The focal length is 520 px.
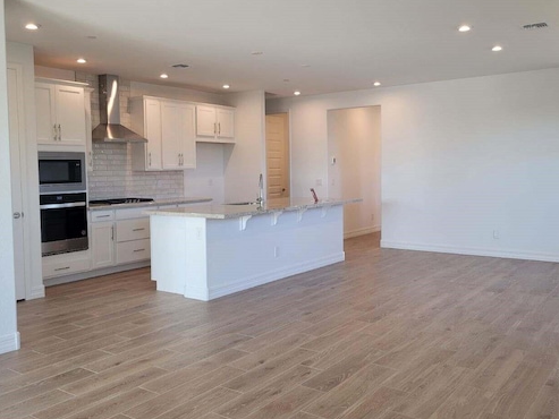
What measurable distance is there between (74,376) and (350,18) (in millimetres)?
3599

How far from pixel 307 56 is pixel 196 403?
4309 mm

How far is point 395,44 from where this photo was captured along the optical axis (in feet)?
18.4

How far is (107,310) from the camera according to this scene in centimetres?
509

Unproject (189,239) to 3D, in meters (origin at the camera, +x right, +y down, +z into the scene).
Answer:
(-0.96, 0.32, 5.58)

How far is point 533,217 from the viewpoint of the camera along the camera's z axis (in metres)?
7.53

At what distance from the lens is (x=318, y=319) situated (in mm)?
4743

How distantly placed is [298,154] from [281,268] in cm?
365

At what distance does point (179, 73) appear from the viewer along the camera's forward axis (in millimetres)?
7067

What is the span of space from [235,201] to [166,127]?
199 cm

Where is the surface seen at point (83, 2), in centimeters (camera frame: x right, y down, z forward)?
(-152, -160, 399)

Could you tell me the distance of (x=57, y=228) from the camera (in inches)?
237

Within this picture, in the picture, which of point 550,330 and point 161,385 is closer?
point 161,385

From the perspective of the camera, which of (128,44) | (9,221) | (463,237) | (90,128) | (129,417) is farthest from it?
(463,237)

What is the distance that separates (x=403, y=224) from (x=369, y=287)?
2.96 meters

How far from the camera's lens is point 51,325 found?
460cm

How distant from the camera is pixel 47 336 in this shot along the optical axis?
4.28 metres

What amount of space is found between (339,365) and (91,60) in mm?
4648

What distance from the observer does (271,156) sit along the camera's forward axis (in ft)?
34.5

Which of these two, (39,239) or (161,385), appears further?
(39,239)

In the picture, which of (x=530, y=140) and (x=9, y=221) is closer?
(x=9, y=221)

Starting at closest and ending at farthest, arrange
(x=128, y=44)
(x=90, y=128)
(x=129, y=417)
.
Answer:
(x=129, y=417), (x=128, y=44), (x=90, y=128)

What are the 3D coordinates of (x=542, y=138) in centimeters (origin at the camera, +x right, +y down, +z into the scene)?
(365, -99, 737)
